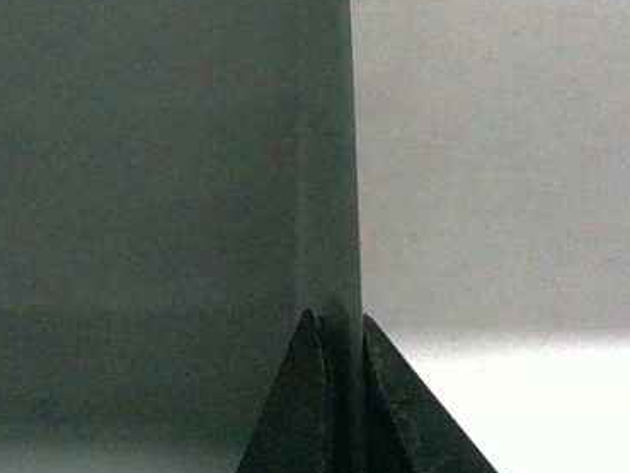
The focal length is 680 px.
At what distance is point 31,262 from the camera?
11.5cm

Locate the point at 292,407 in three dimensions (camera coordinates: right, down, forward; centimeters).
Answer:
(-0.3, 2.0, 8.1)

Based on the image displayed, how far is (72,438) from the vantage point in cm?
10.1

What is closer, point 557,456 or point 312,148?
point 312,148

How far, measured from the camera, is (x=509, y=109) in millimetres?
263

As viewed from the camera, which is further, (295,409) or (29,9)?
(29,9)

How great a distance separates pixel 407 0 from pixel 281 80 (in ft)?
0.605

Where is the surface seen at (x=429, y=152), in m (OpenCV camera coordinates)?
(0.042, -0.031, 0.253)

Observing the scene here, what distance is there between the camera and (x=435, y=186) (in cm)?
24.5

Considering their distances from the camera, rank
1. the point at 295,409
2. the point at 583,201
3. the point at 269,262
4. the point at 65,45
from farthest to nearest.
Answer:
the point at 583,201
the point at 65,45
the point at 269,262
the point at 295,409

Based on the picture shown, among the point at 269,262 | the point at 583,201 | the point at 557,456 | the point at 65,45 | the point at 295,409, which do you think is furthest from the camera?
the point at 583,201

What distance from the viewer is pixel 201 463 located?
9.9cm

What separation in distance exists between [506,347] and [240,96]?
124mm

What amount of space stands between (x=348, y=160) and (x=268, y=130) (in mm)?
18

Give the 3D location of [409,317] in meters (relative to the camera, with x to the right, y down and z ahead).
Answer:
(0.029, 0.025, 0.219)

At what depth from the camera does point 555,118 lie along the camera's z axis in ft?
0.852

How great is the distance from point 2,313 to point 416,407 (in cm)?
7.0

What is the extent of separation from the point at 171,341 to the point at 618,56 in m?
0.238

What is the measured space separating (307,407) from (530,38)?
0.243 metres

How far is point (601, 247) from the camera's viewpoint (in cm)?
23.0

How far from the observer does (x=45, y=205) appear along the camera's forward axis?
0.121m

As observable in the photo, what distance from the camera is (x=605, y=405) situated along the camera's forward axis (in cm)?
20.4

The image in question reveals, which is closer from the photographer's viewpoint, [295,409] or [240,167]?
[295,409]
